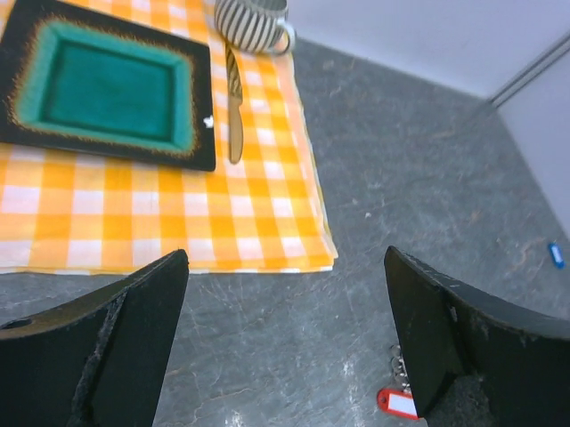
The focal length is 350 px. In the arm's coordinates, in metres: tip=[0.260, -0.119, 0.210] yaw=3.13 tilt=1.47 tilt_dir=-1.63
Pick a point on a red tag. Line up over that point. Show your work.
Red tag: at (394, 402)
Where the gripper would land: (190, 351)
Error right in the picture ≈ 0.208 m
Error up in the picture ≈ -0.034 m
Picture right, in the arm's axes = (cos(yaw), sin(yaw)) = (cos(3.13), sin(3.13)) = (-1.000, 0.012)
Picture up, in the arm's axes = (-sin(yaw), cos(yaw)) = (-0.012, -1.000)
Move = error right × picture right + error up × picture up = 0.208 × (-1.000, 0.012) + (-0.034) × (-0.012, -1.000) = (-0.208, 0.036) m
Target = tip + move = (0.260, -0.119) + (-0.208, 0.036) = (0.052, -0.083) m
Distance to move = √((-0.208)² + 0.036²) = 0.211 m
Lined up before moving (within 0.02 m)? 0.211 ≥ 0.02, so no
